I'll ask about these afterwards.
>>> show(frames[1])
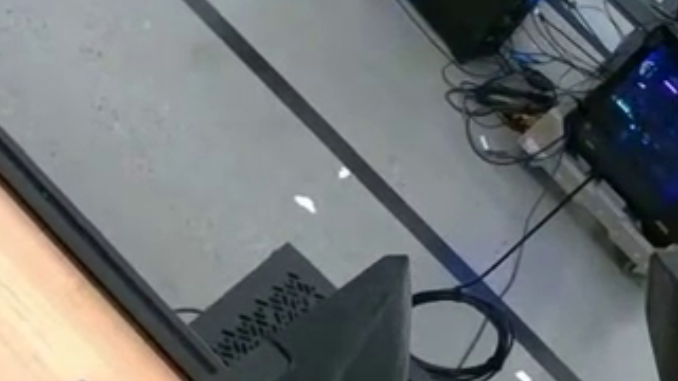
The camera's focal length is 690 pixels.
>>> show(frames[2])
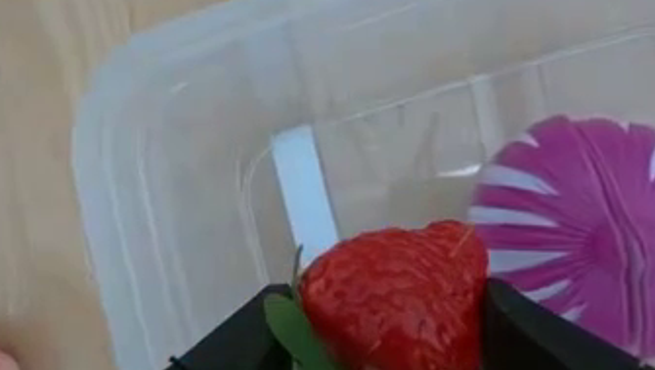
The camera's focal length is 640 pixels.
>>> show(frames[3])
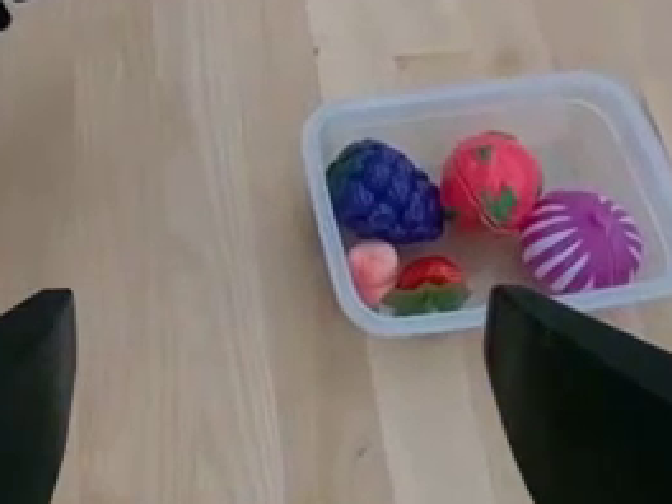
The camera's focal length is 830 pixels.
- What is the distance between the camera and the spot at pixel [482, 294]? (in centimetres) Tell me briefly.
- 43 centimeters.
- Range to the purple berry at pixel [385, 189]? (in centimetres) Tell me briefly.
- Around 41 centimeters.
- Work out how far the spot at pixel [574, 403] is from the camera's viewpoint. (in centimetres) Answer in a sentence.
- That's 9 centimeters.
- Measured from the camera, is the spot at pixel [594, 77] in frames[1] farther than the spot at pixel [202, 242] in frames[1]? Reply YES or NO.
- YES
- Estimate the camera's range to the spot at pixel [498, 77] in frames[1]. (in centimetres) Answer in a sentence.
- That's 264 centimeters.
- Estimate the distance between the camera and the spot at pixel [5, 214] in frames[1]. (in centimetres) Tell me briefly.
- 51 centimeters from the camera.
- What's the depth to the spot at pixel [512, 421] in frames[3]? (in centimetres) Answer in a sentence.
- I'd say 10 centimeters.
